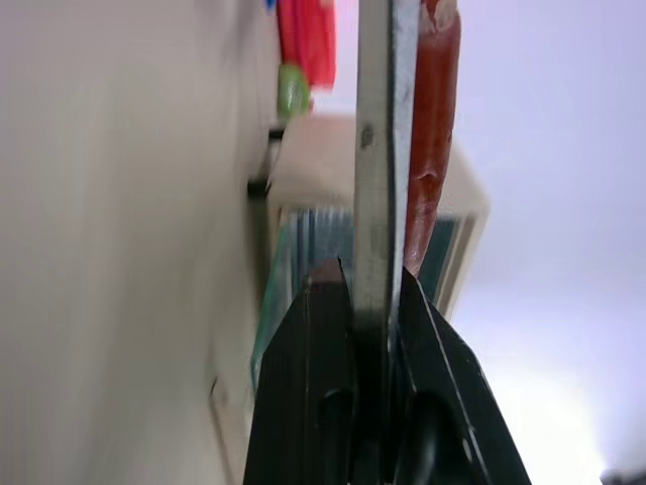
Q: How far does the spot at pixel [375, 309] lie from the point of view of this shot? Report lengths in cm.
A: Roughly 6.2 centimetres from the viewpoint.
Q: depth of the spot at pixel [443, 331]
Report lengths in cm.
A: 6.5 centimetres from the camera.
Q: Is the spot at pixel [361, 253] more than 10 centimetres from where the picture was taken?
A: No.
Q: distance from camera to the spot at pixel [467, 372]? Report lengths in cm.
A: 6.0 centimetres from the camera.
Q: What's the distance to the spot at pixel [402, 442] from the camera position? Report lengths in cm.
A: Depth: 6.0 centimetres.
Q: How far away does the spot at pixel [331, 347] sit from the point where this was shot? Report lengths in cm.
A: It's roughly 6.1 centimetres from the lens.
